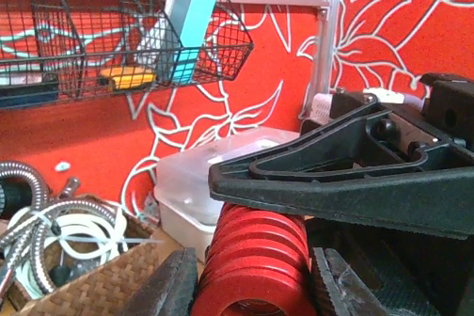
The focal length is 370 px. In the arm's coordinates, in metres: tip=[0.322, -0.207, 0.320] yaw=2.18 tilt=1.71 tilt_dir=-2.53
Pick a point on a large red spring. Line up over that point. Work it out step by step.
Large red spring: pixel (252, 311)
Spot straight below the gripper: (254, 266)
Offset right in the image: about -0.001 m
Offset up in the image: about -0.007 m
Image right, in the arm's axes = (cos(yaw), sin(yaw)) = (cos(2.18), sin(2.18)) = (-0.572, 0.820)
Image up, in the arm's axes = (-sin(yaw), cos(yaw)) = (-0.820, -0.572)
Move = offset right * image right + offset up * image up = -0.001 * (-0.572, 0.820) + (-0.007) * (-0.820, -0.572) = (0.006, 0.003) m
New position = tip + move = (0.322, -0.207) + (0.006, 0.003) = (0.328, -0.204) m
Length of the move = sqrt(0.006^2 + 0.003^2) = 0.007 m
Already lined up (within 0.02 m)? 0.007 < 0.02, so yes
